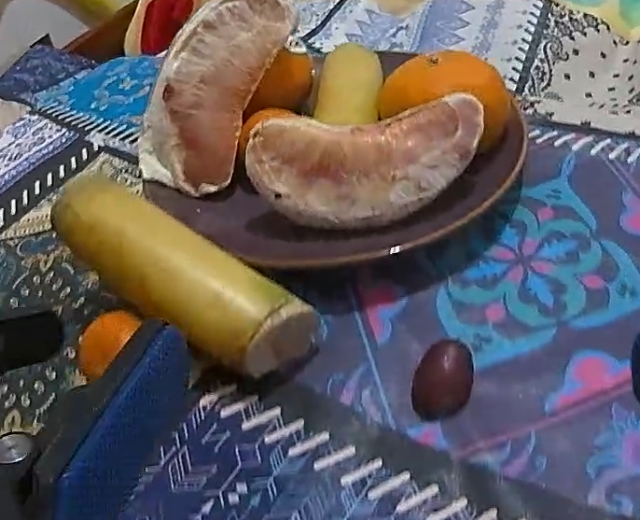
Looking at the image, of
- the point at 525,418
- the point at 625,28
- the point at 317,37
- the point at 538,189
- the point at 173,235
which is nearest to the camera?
the point at 525,418

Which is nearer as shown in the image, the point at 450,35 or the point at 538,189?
the point at 538,189

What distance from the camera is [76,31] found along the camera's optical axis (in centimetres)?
136.5

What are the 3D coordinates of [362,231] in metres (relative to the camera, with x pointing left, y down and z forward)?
(-0.018, -0.012, 0.248)

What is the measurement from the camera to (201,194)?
279 mm

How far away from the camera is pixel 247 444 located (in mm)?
192

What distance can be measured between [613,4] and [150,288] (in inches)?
20.11

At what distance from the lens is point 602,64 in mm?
405

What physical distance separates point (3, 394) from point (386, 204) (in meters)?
0.187

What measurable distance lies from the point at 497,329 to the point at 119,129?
0.898 feet

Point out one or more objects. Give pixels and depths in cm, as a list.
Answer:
- long yellow fruit (181,272): 20.0 cm
- brown plate (480,202): 23.3 cm
- small dark fruit (442,379): 18.9 cm

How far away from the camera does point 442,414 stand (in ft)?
0.620

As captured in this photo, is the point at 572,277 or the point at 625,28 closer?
the point at 572,277

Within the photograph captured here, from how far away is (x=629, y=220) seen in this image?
0.235 metres

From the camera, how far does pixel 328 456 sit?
18.5cm

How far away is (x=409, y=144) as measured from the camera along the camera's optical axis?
23.6 cm

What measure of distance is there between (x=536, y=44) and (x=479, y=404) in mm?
328

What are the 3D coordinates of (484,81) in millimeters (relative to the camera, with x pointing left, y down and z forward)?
(-74, -81, 246)
